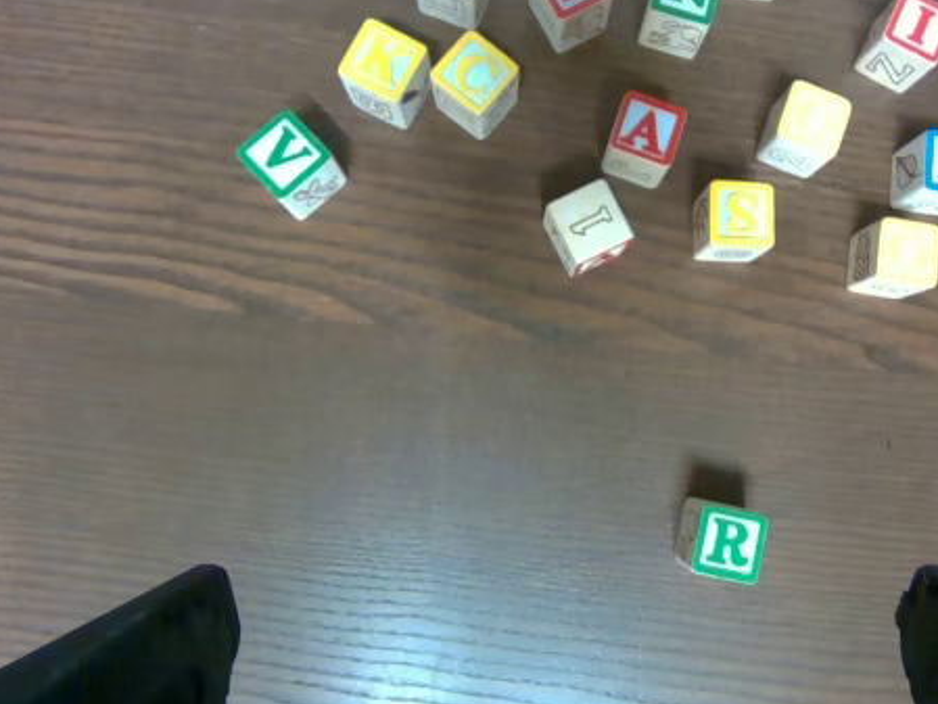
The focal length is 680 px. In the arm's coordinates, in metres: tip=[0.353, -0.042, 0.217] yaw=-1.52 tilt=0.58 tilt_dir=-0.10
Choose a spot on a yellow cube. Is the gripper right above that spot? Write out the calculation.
Yellow cube: at (899, 243)
Spot straight below the gripper: (511, 492)
Gap right in the picture ≈ 0.174 m
Gap up in the picture ≈ 0.115 m
Picture right, in the arm's axes = (cos(yaw), sin(yaw)) = (cos(-1.52), sin(-1.52)) = (0.051, -0.999)
Picture up, in the arm's axes = (-sin(yaw), cos(yaw)) = (0.999, 0.051)
Move = gap right × picture right + gap up × picture up = 0.174 × (0.051, -0.999) + 0.115 × (0.999, 0.051) = (0.124, -0.168) m
Target = tip + move = (0.353, -0.042) + (0.124, -0.168) = (0.477, -0.210) m
Length of the move = √(0.124² + (-0.168)²) = 0.209 m
Lined up (within 0.02 m)? 0.209 ≥ 0.02, so no
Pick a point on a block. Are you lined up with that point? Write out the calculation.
Block: at (383, 65)
Spot straight below the gripper: (511, 492)
Gap right in the picture ≈ -0.062 m
Gap up in the picture ≈ 0.187 m
Picture right, in the arm's axes = (cos(yaw), sin(yaw)) = (cos(-1.52), sin(-1.52)) = (0.051, -0.999)
Picture up, in the arm's axes = (-sin(yaw), cos(yaw)) = (0.999, 0.051)
Move = gap right × picture right + gap up × picture up = -0.062 × (0.051, -0.999) + 0.187 × (0.999, 0.051) = (0.184, 0.071) m
Target = tip + move = (0.353, -0.042) + (0.184, 0.071) = (0.537, 0.029) m
Length of the move = √(0.184² + 0.071²) = 0.197 m
Lined up (within 0.02 m)? 0.197 ≥ 0.02, so no
